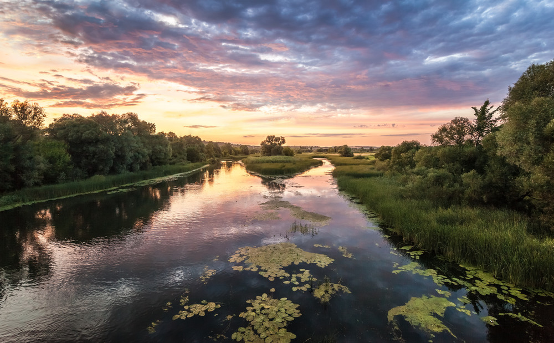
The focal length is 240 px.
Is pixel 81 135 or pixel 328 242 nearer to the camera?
pixel 328 242

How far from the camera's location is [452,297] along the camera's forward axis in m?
8.27

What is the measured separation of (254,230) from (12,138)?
24.8m

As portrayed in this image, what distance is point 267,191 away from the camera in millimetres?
29188

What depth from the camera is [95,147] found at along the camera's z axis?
3212cm

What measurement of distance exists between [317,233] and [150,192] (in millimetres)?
23130

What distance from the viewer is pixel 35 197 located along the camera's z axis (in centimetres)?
2258

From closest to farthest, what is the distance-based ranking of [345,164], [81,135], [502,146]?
[502,146], [81,135], [345,164]

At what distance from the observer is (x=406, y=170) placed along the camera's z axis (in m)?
27.7

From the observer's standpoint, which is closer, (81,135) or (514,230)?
(514,230)

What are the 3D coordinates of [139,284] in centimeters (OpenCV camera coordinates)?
(-530, 435, 908)

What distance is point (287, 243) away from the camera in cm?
1302

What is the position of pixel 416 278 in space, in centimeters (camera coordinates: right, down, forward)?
(560, 432, 947)

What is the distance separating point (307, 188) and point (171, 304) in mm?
24812

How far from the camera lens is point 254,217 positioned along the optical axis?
1803 cm

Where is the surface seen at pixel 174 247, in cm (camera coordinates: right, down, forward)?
(-542, 402, 1249)

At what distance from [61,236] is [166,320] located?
12.0m

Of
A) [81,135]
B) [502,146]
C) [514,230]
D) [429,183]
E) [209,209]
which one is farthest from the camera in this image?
[81,135]

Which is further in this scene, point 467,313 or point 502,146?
point 502,146

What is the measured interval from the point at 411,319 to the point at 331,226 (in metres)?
9.04

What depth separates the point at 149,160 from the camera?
158 ft

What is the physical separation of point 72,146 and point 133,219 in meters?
22.0

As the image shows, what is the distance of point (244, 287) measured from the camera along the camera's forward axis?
8.79m
